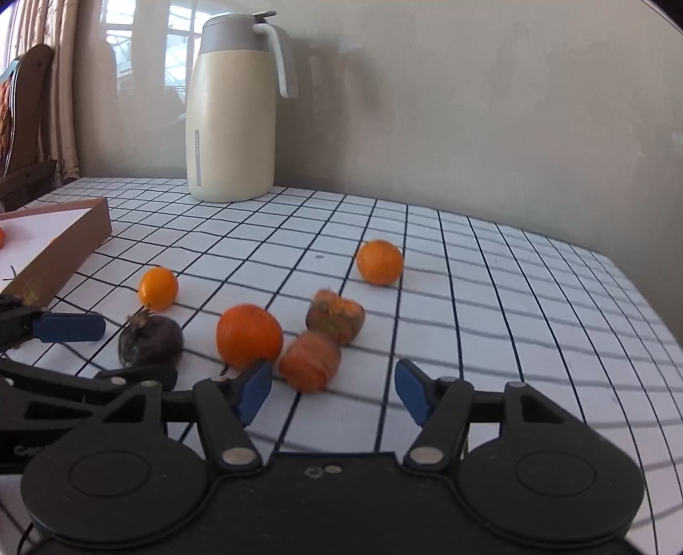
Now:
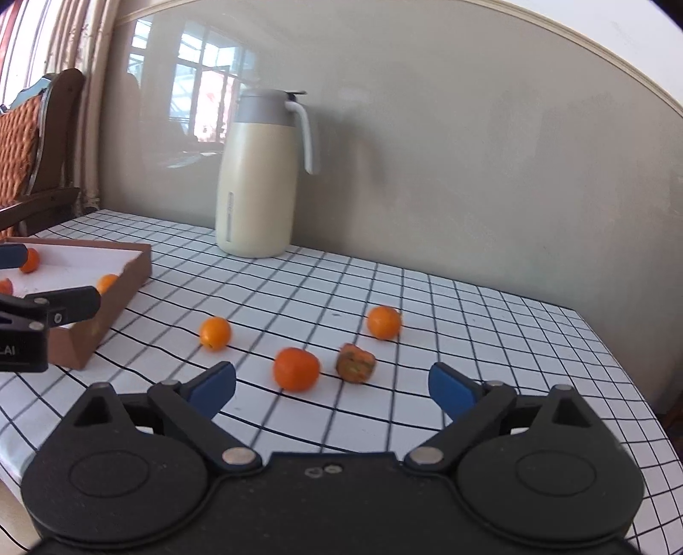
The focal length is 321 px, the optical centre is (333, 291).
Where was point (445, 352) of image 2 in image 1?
[460, 300]
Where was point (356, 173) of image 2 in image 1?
[345, 99]
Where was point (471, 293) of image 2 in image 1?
[489, 231]
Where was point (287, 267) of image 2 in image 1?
[267, 209]
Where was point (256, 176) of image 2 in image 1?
[224, 109]
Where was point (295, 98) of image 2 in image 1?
[264, 21]
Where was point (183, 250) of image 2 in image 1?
[153, 203]
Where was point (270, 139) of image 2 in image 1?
[238, 67]
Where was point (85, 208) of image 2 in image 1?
[65, 179]
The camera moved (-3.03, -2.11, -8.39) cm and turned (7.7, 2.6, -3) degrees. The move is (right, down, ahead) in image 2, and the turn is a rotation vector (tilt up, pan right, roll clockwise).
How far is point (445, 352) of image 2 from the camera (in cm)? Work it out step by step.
Match in image 1: (460, 300)
Lens distortion: too large to triangulate
Depth: about 35.1 cm
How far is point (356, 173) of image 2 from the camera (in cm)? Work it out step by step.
Match in image 1: (345, 99)
Lens distortion: too large to triangulate
Depth: about 55.8 cm
